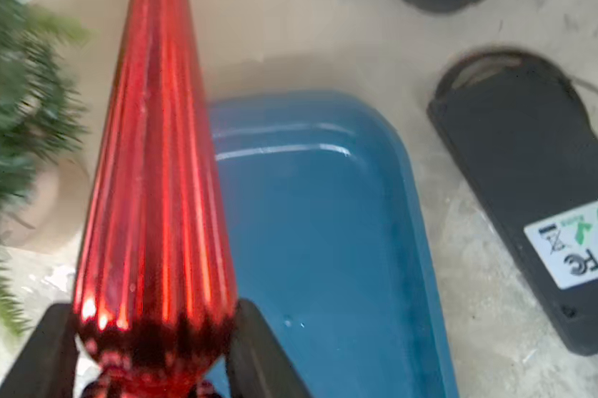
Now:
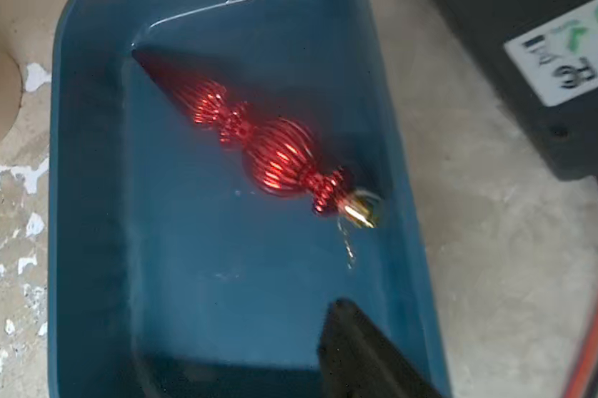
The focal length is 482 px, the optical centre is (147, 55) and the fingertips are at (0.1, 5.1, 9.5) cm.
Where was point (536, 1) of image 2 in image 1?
[549, 196]
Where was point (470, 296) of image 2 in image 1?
out of view
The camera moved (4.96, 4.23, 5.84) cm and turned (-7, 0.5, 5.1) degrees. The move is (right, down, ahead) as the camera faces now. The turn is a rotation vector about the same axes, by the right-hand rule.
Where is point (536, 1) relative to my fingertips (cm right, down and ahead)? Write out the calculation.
In image 1: (549, 196)
Lens distortion: small, but non-square pixels can throw off triangulation
Depth ~ 21.8 cm
Right of the camera = (x - centre x) * depth / focal length = (536 - 147) * 21.8 / 482 = 17.6 cm
Down from the camera = (y - centre y) * depth / focal length = (1 - 55) * 21.8 / 482 = -2.4 cm
From the fingertips = (right, down, depth) - fingertips = (17.6, -2.4, 21.8) - (0.1, 5.1, 9.5) = (17.5, -7.5, 12.3) cm
Between the fingers? no
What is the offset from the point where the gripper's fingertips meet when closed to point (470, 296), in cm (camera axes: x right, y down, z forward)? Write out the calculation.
In image 1: out of view, so can't triangulate
Depth ~ 21.9 cm
Right of the camera ~ 14.7 cm
Down from the camera ~ 10.2 cm
From the fingertips = (right, down, depth) - fingertips = (14.7, 10.2, 21.9) - (0.1, 5.1, 9.5) = (14.6, 5.1, 12.4) cm
Between the fingers? no
